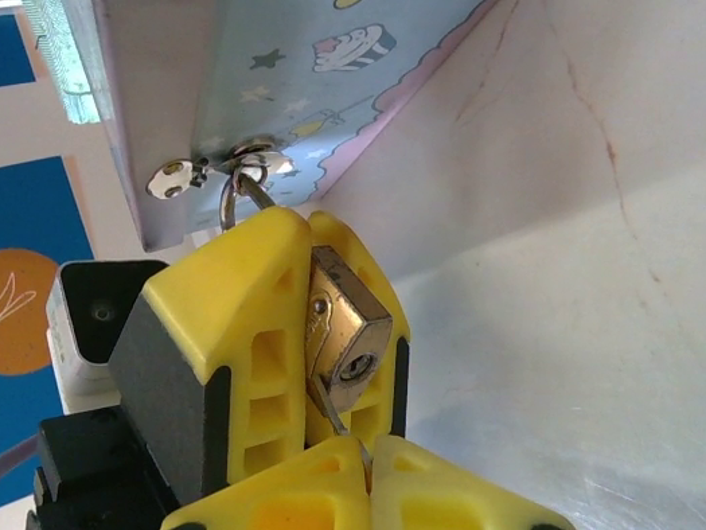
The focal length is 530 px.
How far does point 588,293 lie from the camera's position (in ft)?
0.35

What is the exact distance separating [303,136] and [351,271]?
45 millimetres

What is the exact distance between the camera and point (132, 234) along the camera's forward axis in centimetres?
73.7

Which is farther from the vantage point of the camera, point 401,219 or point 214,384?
point 401,219

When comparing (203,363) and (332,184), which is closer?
(203,363)

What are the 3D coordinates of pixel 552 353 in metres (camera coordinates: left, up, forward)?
(-0.046, -0.020, 0.121)

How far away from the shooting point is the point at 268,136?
0.429 ft

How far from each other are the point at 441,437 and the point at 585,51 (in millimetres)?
140

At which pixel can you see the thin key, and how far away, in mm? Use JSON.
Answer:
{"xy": [335, 414], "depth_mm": 117}

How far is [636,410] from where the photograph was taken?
0.338 ft

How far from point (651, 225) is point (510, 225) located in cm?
3.6

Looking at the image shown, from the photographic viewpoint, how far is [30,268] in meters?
0.69

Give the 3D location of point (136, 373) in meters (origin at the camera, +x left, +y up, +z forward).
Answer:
(0.051, -0.026, 0.125)

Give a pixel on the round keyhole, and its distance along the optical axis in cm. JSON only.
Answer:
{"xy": [361, 369], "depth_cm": 11.4}

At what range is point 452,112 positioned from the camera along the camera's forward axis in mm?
129

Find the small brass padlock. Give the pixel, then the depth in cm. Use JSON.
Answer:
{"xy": [344, 324], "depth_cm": 10.6}

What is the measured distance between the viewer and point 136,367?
0.12m

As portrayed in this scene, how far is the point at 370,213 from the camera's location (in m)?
0.19

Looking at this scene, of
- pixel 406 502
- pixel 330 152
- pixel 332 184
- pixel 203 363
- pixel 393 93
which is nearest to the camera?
pixel 406 502
